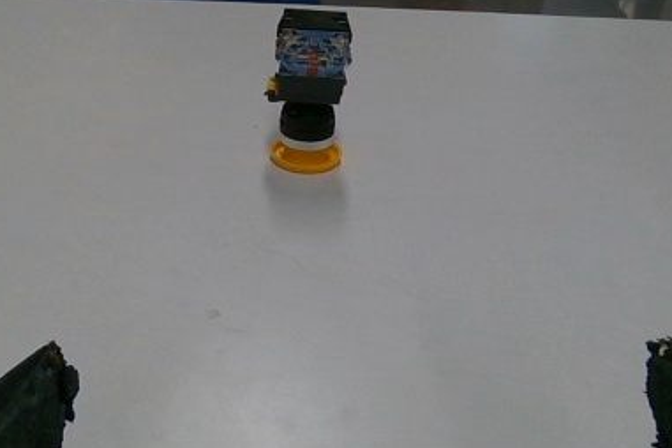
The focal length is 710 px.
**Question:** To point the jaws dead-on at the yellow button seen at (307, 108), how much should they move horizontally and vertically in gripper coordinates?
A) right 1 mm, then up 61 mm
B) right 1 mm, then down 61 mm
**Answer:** B

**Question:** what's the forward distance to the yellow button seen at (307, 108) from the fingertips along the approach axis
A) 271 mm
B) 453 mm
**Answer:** A

